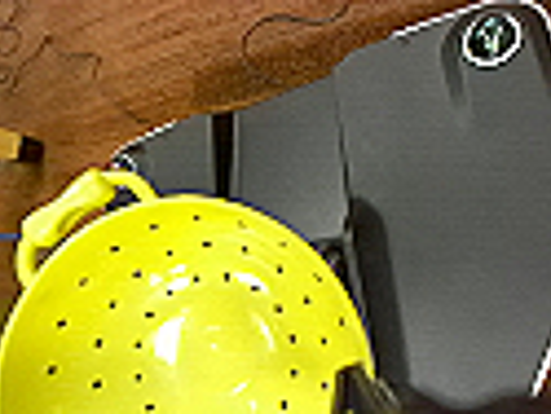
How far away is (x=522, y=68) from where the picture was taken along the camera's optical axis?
37.1cm

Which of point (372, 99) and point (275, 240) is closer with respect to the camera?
point (275, 240)

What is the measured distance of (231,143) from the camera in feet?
1.977

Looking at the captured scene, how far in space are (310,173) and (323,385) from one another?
37.4cm

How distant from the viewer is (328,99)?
533 mm

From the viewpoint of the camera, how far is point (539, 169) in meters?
0.349

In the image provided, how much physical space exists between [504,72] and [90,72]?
1019 millimetres

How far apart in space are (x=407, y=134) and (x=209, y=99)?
1.960 feet

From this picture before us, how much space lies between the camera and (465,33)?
0.404 metres

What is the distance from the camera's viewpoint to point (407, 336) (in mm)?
377

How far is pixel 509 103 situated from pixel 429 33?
0.400 feet

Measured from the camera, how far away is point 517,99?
369 millimetres

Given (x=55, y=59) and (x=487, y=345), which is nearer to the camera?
(x=487, y=345)

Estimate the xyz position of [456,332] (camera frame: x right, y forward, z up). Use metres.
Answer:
(0.168, 0.360, -0.117)

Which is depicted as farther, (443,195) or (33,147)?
(33,147)

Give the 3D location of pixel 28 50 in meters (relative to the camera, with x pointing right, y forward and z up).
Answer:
(-0.690, 1.168, 0.441)

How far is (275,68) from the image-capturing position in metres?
0.805
